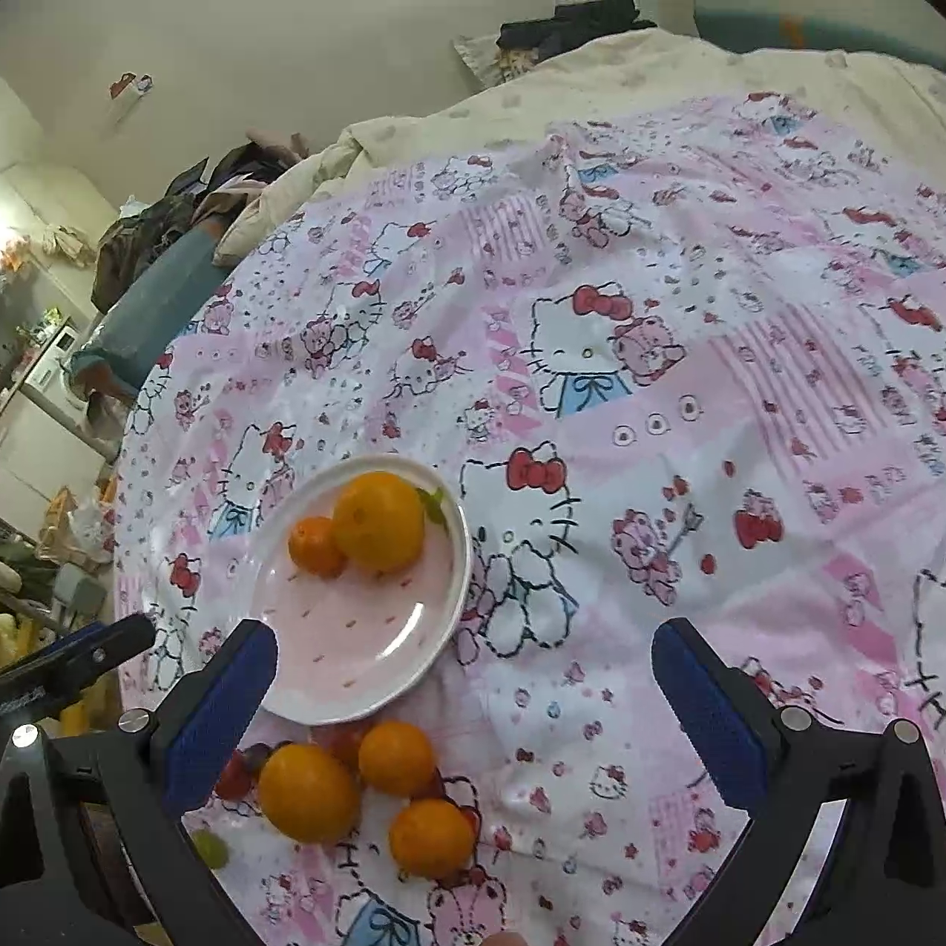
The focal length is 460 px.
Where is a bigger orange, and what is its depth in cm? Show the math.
Location: (377, 510)
Opposite edges: (378, 471), (378, 572)
Size in pixels = 572 - 471 = 101 px
Actual size ≈ 6.4 cm
Depth = focal length · actual size / size in pixels = 460 · 6.4 / 101 = 29.1 cm
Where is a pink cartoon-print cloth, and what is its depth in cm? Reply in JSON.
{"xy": [714, 366], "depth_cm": 24.2}
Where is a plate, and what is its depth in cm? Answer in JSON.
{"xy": [356, 637], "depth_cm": 28.9}
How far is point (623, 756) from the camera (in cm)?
17.8
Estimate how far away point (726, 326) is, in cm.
24.2
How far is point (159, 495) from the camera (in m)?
0.45
